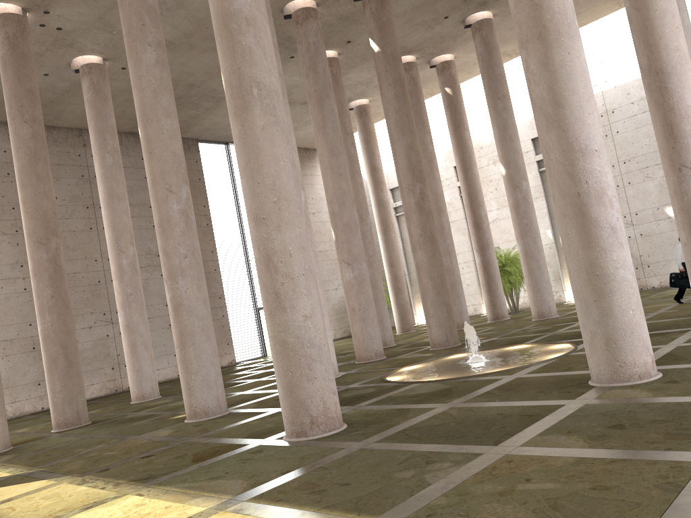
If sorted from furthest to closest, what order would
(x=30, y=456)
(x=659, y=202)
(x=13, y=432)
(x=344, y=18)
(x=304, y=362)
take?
(x=659, y=202), (x=344, y=18), (x=13, y=432), (x=30, y=456), (x=304, y=362)

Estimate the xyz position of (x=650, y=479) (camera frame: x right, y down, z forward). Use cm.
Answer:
(216, 156, 425)

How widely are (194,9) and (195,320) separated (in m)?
9.71

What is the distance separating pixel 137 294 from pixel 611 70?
65.3 ft

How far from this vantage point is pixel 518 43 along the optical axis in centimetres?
824

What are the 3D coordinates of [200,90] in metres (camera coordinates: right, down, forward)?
(-5.39, -6.27, 22.30)

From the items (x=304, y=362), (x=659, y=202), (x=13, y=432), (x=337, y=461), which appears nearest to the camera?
(x=337, y=461)

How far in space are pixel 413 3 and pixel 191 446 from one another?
1524 cm

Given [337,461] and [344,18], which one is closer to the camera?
[337,461]

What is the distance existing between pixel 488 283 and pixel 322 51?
1069cm

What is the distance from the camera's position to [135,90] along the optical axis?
39.2 ft

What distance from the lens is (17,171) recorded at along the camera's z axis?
47.7ft

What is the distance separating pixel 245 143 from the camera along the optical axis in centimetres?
817

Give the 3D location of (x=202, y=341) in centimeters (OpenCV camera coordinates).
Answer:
(-276, 159, 1152)

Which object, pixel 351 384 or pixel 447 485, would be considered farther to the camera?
pixel 351 384

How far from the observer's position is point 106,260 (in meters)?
23.5

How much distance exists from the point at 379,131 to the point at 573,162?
25.6 m

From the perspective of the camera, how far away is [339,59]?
21256mm

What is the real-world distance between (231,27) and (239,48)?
325 millimetres

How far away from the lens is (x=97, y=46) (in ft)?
58.1

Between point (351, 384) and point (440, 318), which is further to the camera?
point (440, 318)

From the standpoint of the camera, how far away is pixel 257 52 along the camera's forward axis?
8.26 m

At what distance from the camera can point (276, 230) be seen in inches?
316
